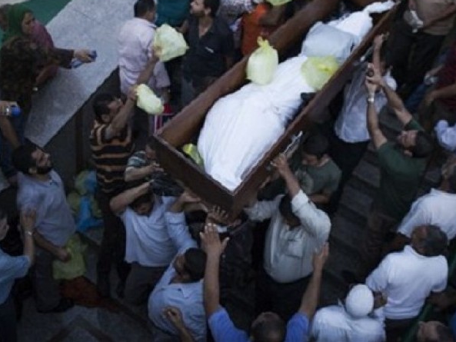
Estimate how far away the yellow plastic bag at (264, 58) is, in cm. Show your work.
Edge pixels: (268, 41), (251, 82)
True span ≈ 31.0 cm
Span in the image = √((268 - 251)² + (82 - 41)²) = 44 px
Focal length ≈ 630 px
Depth = focal length · true span / span in the image = 630 · 31.0 / 44 = 443.9 cm
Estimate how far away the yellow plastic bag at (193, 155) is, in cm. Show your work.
Edge pixels: (183, 145), (203, 165)
True span ≈ 17.8 cm
Span in the image = √((203 - 183)² + (165 - 145)²) = 28 px
Depth = focal length · true span / span in the image = 630 · 17.8 / 28 = 400.5 cm
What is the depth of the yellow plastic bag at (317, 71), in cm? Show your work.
Edge pixels: (333, 57), (308, 85)
True span ≈ 26.2 cm
Span in the image = √((333 - 308)² + (85 - 57)²) = 38 px
Depth = focal length · true span / span in the image = 630 · 26.2 / 38 = 434.4 cm
